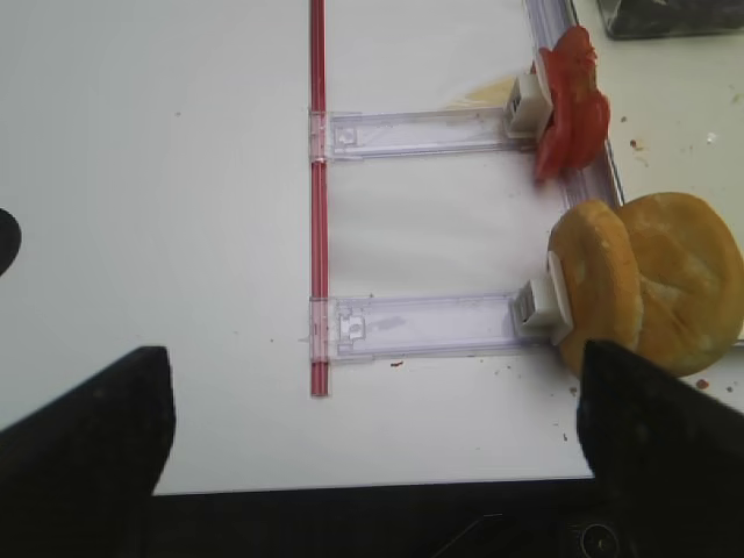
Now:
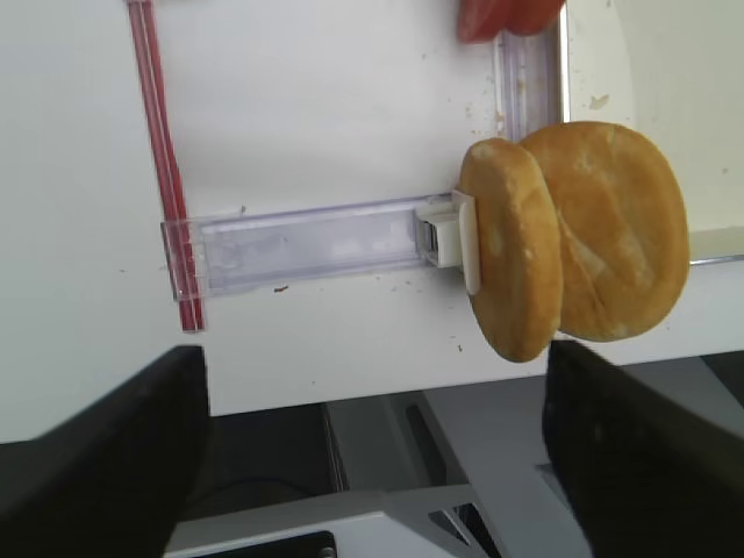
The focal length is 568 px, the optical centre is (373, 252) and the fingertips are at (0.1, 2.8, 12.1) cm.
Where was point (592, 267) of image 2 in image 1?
[668, 298]
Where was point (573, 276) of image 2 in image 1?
[654, 311]
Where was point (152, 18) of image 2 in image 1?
[325, 172]
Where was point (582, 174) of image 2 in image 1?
[643, 229]
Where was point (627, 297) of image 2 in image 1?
[702, 308]
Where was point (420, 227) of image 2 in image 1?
[515, 308]
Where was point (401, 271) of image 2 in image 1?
[502, 356]
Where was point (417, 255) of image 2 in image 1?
[516, 338]
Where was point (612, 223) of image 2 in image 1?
[675, 254]
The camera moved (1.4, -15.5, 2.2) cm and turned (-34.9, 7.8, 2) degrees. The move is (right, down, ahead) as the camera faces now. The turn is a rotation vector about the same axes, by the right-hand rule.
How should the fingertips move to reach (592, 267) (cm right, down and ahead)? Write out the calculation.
Match in image 1: (668, 298)
Lens distortion: small
Without the rotation = (668, 298) rotated by (34.9, -7.8, -2) degrees = (606, -81)
Parallax in y = -81 − 267 = -348 px
Pixels from centre = -81 − 252 = -333 px
Depth = (focal length × move down − pixels from centre × move ahead) / parallax = (568 × (-15.5) − (-333) × 2.2) / (-348) = (-8804 − (-732.6)) / (-348) = -8071.4 / (-348) = 23.2 cm
Right of the camera = (x − centre x) × depth / focal length = (592 − 373) × 23.2 / 568 = 8.9 cm
Down from the camera = (y − centre y) × depth / focal length = (267 − 252) × 23.2 / 568 = 0.6 cm
Offset = (right, down, depth) − fingertips = (8.9, 0.6, 23.2) − (0.1, 2.8, 12.1) = (8.8, -2.2, 11.1) cm
Between the fingers? no
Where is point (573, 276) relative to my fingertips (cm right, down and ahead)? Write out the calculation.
Match in image 1: (654, 311)
Lens distortion: small
Without the rotation = (654, 311) rotated by (34.9, -7.8, -2) degrees = (588, -65)
Parallax in y = -65 − 276 = -341 px
Pixels from centre = -65 − 252 = -317 px
Depth = (focal length × move down − pixels from centre × move ahead) / parallax = (568 × (-15.5) − (-317) × 2.2) / (-341) = (-8804 − (-697.4)) / (-341) = -8106.6 / (-341) = 23.8 cm
Right of the camera = (x − centre x) × depth / focal length = (573 − 373) × 23.8 / 568 = 8.4 cm
Down from the camera = (y − centre y) × depth / focal length = (276 − 252) × 23.8 / 568 = 1.0 cm
Offset = (right, down, depth) − fingertips = (8.4, 1.0, 23.8) − (0.1, 2.8, 12.1) = (8.3, -1.8, 11.7) cm
Between the fingers? no
